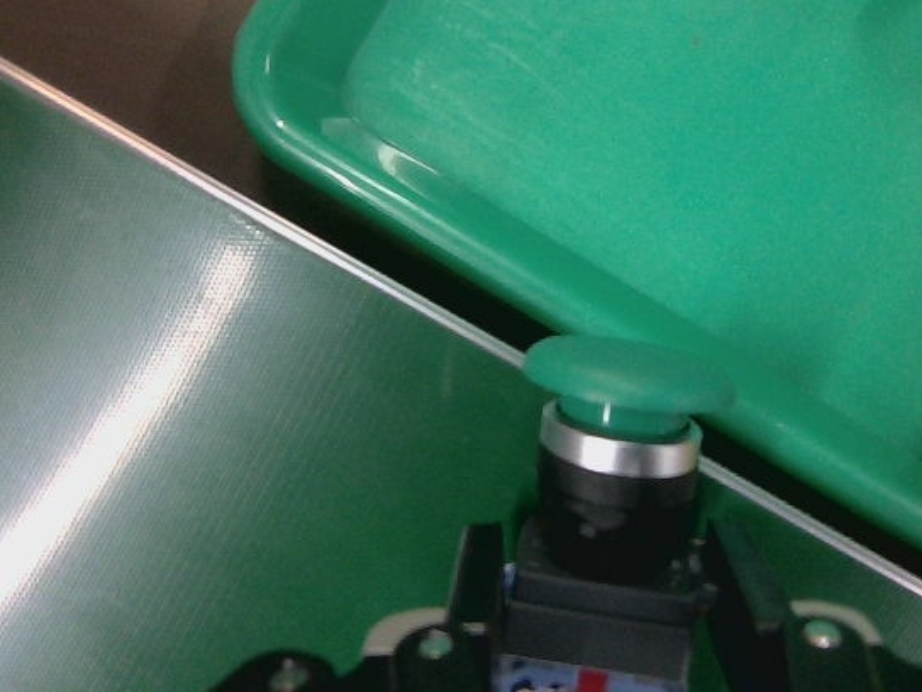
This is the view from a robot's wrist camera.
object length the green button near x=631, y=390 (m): 0.037
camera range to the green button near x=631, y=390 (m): 0.135
